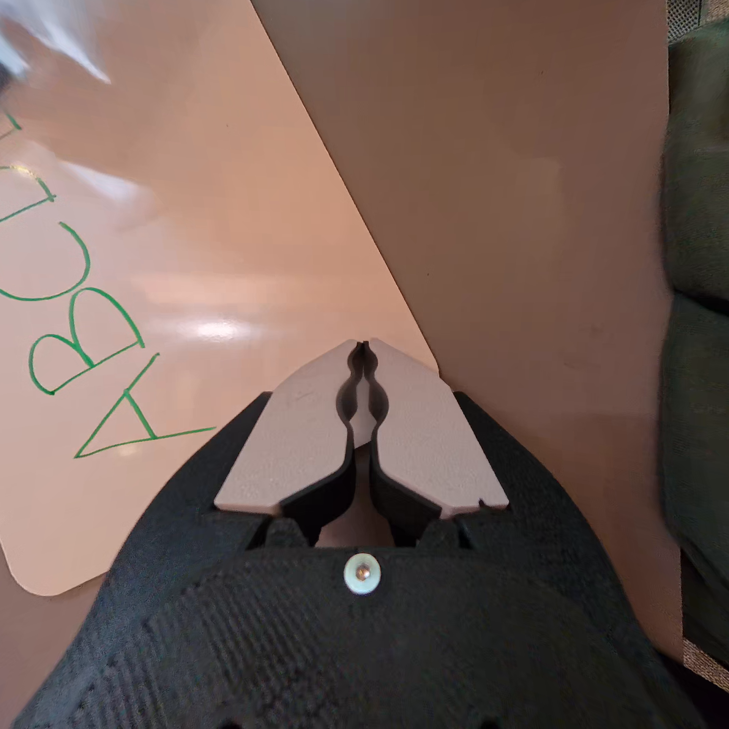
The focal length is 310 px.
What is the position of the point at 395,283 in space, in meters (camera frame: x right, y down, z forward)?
(0.015, -0.040, 0.150)

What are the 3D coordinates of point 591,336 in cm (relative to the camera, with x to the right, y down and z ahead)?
(10.7, -1.3, 14.4)

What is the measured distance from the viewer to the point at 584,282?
0.477 feet

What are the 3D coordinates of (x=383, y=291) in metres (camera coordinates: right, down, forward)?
(0.009, -0.036, 0.150)

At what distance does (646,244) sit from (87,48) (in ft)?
1.006

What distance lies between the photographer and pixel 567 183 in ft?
0.488

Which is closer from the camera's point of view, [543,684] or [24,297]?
[543,684]

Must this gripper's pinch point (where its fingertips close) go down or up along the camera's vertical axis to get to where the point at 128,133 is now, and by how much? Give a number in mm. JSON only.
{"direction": "up", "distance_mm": 114}

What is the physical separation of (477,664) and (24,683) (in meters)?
0.238

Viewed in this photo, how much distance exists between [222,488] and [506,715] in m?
0.059

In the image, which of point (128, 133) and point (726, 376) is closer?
point (726, 376)

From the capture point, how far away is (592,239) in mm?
147

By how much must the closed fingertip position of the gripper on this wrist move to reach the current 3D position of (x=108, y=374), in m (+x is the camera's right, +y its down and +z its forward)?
(-0.129, 0.014, 0.010)

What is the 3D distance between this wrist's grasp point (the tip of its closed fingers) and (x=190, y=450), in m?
0.099

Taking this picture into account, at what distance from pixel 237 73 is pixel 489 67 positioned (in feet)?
0.425

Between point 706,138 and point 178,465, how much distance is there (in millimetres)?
286

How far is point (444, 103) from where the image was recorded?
15.4 centimetres

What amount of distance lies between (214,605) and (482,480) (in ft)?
0.182

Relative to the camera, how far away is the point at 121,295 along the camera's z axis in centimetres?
15.7

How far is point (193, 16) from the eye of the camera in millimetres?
163

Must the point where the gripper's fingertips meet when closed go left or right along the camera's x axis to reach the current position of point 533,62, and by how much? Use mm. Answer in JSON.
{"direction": "right", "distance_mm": 85}

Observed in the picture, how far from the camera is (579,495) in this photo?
0.140m

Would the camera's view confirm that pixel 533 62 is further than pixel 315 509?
Yes

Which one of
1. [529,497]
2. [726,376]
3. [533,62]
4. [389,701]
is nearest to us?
[389,701]

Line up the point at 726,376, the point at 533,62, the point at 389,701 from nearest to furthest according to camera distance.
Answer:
1. the point at 389,701
2. the point at 726,376
3. the point at 533,62

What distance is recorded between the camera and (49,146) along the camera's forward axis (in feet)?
0.537

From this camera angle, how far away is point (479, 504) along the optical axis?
65mm
